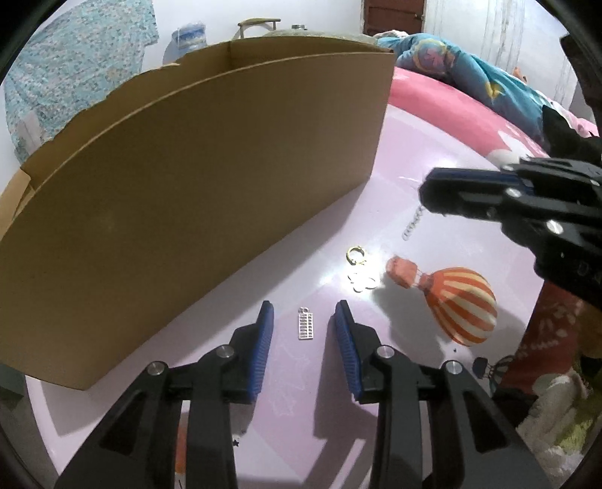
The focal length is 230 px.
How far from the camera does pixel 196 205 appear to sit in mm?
83

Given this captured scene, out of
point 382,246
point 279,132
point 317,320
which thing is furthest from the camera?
point 382,246

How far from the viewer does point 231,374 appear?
0.224 feet

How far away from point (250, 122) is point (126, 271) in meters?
0.08

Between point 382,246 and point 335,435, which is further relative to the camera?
point 382,246

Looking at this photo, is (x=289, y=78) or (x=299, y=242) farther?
(x=299, y=242)

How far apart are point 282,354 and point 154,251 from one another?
7.9 cm

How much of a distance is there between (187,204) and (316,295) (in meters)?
0.08

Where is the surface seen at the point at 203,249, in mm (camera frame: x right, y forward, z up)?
(-46, 103, 2)

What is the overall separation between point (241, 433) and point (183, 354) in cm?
5.4

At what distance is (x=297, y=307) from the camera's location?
12.6 cm

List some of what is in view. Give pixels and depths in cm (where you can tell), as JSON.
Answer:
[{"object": "gold hoop earring", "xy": [355, 255]}, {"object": "small silver ladder-shaped earring", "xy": [305, 326], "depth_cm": 12.0}]

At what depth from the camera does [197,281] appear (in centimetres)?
11.5

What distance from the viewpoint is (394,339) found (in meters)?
0.11

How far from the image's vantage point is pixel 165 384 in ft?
0.19

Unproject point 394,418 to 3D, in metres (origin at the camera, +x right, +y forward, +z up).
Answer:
(0.025, 0.046, -0.044)

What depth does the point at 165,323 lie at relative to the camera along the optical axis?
11.6 cm

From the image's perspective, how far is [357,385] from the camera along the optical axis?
0.07 meters
